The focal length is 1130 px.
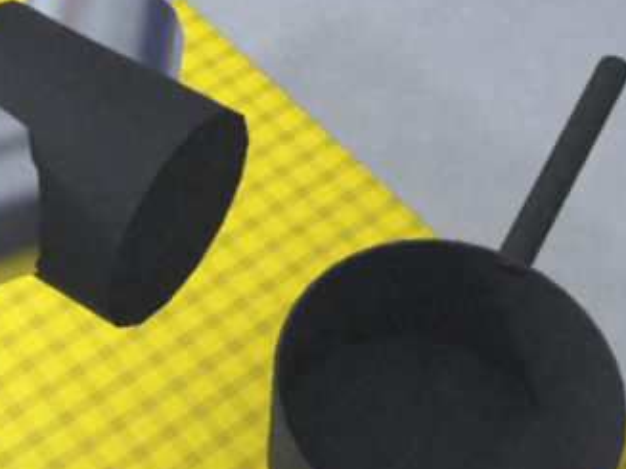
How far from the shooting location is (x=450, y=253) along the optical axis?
724 millimetres

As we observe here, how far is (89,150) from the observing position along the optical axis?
38.8cm

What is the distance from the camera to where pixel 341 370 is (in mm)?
783

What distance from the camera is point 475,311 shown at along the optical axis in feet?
2.510

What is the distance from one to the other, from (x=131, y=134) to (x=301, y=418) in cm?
40.7

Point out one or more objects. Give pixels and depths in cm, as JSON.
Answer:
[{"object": "pot", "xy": [448, 404], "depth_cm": 77.6}]

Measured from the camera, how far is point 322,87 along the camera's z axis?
2.036 m

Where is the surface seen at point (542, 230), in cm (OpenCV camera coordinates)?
(14.1, -0.3, 72.5)

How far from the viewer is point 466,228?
1.883m

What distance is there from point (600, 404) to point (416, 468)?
125mm

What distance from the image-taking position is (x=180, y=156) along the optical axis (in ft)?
1.291

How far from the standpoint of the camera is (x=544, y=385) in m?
0.763

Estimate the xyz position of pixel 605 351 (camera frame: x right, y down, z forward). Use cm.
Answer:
(16.8, 6.8, 68.2)
